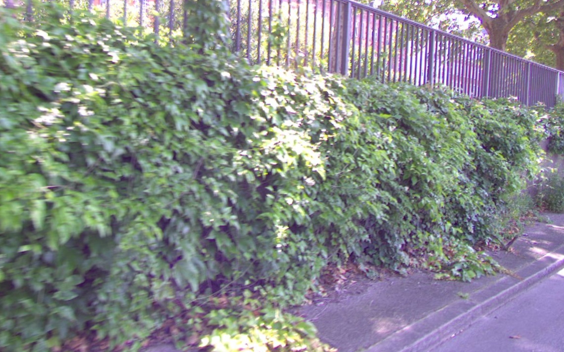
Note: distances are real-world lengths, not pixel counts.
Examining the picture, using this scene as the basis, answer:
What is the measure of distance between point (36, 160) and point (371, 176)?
2978 mm

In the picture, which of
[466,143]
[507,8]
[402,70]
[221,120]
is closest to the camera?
[221,120]

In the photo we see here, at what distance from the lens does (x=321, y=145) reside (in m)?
4.18

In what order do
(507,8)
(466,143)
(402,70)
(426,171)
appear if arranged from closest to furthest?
(426,171), (466,143), (402,70), (507,8)

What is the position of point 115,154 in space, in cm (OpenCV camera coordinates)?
(-90, -11, 256)

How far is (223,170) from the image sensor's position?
10.1ft

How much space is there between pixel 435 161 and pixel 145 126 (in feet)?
11.4

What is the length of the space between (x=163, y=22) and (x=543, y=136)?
762 cm

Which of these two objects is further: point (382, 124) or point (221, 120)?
point (382, 124)

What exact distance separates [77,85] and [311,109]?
6.63ft

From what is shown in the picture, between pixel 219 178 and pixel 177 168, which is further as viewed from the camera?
pixel 219 178

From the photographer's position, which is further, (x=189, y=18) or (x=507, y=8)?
(x=507, y=8)

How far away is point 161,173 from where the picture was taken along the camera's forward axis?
2.77 meters

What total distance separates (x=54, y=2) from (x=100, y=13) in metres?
0.28

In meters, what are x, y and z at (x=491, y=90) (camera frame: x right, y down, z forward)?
(3.27, -1.34, 8.39)

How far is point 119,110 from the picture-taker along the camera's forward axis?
2.63 meters

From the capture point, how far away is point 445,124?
5.53 m

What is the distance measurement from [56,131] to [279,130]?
179 centimetres

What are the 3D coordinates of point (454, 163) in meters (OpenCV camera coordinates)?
(1.80, -0.15, 5.65)

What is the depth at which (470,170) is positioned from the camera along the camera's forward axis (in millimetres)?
6373

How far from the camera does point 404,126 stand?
557 centimetres

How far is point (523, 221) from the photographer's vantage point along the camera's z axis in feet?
26.3

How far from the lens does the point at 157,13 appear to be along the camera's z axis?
3001 millimetres
